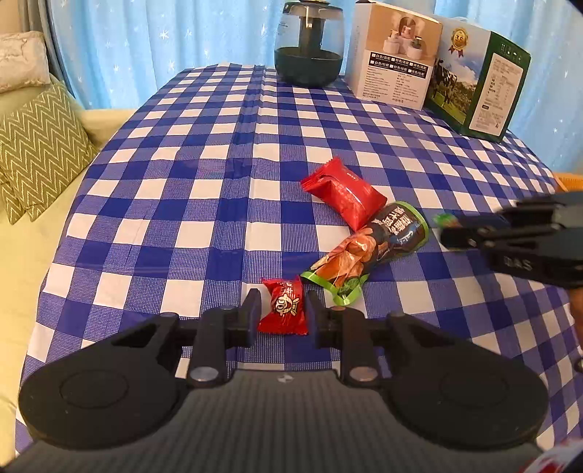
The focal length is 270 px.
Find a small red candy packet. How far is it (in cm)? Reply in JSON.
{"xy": [284, 312], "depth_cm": 14.4}
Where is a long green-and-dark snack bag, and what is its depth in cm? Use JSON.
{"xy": [368, 250], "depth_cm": 17.7}
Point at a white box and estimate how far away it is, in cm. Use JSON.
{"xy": [395, 54], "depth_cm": 35.8}
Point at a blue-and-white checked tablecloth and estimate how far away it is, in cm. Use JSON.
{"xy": [182, 203], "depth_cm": 22.5}
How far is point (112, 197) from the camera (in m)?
0.222
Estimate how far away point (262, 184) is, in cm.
24.6
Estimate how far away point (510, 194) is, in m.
0.281
